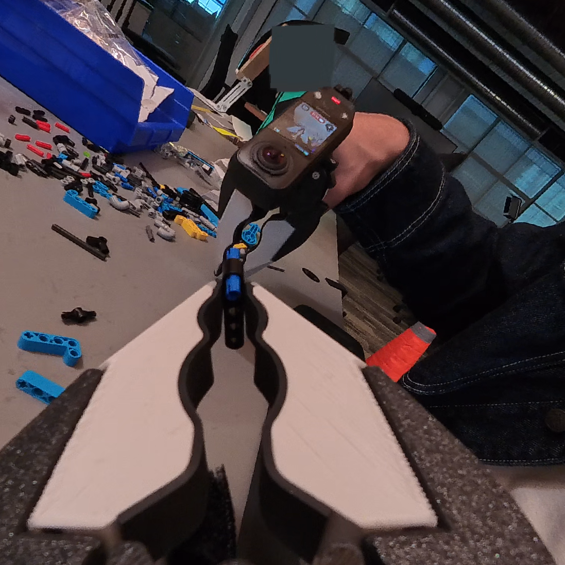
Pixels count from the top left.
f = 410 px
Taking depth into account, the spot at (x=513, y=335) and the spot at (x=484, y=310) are 10 centimetres apart.
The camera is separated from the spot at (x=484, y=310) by 45 centimetres.
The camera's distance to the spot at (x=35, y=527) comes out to 6 centimetres.
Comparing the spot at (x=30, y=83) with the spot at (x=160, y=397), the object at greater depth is the spot at (x=30, y=83).
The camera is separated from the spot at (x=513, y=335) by 35 centimetres.
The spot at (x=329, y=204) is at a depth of 40 centimetres.
